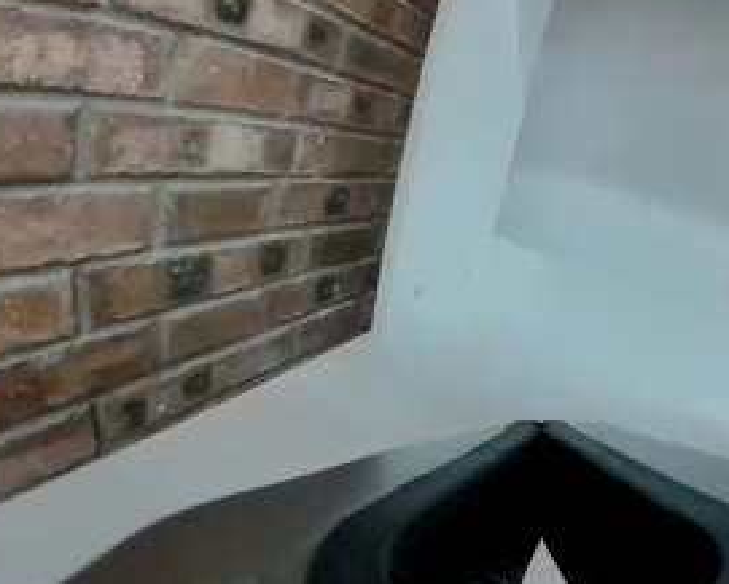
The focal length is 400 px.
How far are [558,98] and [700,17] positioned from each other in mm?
250

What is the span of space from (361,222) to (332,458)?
34.7 centimetres

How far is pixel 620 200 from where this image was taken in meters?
0.494

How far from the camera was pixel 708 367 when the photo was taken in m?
0.390

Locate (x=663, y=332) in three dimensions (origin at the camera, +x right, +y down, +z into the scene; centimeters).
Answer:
(36.7, 6.5, 42.3)

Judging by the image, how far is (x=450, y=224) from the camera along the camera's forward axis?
0.447 meters

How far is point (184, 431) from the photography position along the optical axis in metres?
0.274

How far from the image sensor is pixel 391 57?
0.459 m

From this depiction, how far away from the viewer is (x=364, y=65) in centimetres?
43.5

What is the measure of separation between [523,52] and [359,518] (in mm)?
510

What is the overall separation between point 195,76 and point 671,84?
57.2cm

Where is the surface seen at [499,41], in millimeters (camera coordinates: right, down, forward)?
(125, -266, 366)

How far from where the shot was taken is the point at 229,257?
41.6 centimetres

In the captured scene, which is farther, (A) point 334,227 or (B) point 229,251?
(A) point 334,227

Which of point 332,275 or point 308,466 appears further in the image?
point 332,275

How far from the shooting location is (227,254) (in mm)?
413

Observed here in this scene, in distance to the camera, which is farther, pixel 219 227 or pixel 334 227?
pixel 334 227

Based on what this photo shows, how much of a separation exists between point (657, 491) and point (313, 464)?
229 mm

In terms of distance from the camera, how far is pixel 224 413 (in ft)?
0.969

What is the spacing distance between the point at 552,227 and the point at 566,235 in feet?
0.082

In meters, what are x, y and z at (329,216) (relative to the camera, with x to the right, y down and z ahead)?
(-0.044, -0.088, 0.502)
